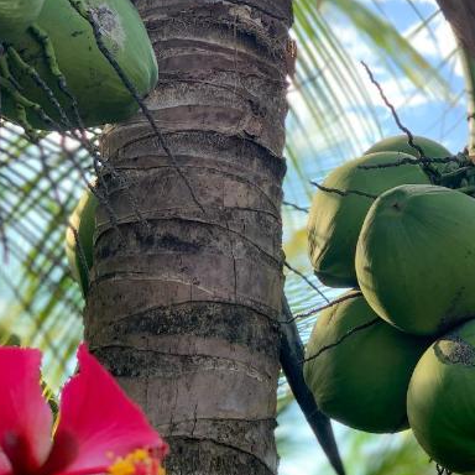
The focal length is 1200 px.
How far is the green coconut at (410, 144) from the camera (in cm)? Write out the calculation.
Opposite edges: (368, 149), (452, 155)
Real span ≈ 12.3 cm
Span in pixels = √((452 - 368)² + (155 - 149)²) = 84 px
Depth = focal length · real span / span in pixels = 1200 · 12.3 / 84 = 175.7 cm
